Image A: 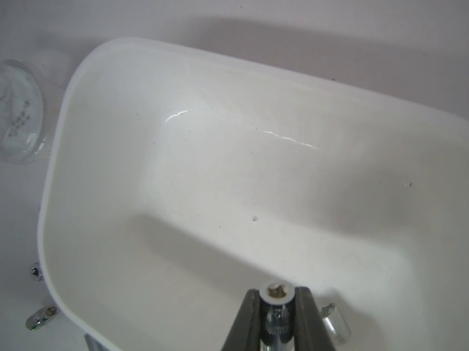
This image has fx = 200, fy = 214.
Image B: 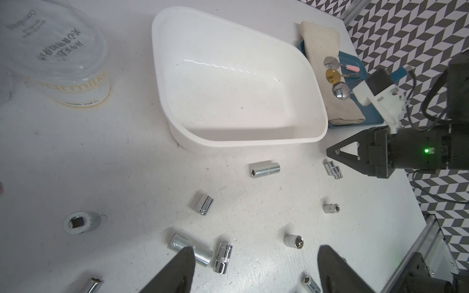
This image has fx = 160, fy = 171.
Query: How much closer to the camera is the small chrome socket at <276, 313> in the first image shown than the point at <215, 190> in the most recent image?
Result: 14.6 cm
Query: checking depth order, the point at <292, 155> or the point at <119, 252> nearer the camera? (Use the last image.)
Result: the point at <119, 252>
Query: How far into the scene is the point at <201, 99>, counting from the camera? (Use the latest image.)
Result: 25.0 cm
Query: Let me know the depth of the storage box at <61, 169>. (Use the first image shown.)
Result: 14.5 cm
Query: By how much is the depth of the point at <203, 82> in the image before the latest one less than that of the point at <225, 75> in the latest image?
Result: 15.5 cm
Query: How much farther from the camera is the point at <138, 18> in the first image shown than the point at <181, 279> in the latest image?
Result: 13.1 cm
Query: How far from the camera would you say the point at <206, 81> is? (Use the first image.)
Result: 12.5 cm
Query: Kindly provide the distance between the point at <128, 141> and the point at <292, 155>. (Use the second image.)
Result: 25.2 cm
